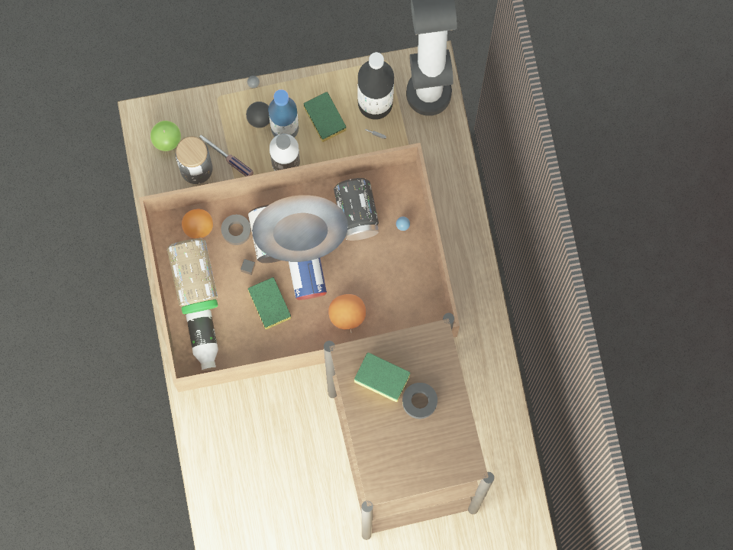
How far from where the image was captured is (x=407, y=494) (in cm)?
389.8

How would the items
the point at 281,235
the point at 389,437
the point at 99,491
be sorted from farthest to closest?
1. the point at 99,491
2. the point at 281,235
3. the point at 389,437

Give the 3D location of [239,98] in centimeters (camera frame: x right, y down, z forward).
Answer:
(-27.6, -38.3, 462.9)

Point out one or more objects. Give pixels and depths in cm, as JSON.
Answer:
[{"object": "bottle", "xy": [284, 152], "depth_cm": 445.6}]

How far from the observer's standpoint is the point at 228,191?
14.850 feet

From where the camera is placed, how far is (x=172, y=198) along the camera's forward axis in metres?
4.489

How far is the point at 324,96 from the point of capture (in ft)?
15.098

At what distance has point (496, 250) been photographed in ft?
17.605

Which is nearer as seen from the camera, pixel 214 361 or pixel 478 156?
pixel 214 361

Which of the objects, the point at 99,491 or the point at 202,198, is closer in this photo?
the point at 202,198

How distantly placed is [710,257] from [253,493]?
151.5 centimetres

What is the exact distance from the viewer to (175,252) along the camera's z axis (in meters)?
4.408

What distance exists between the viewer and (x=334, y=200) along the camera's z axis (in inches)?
180.26

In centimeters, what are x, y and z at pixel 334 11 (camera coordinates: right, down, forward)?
(-8.2, -67.8, 549.9)

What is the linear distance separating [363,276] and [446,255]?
18.2 cm

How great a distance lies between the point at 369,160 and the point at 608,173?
1080 mm

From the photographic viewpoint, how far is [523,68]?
14.084 ft

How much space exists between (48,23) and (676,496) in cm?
199.5
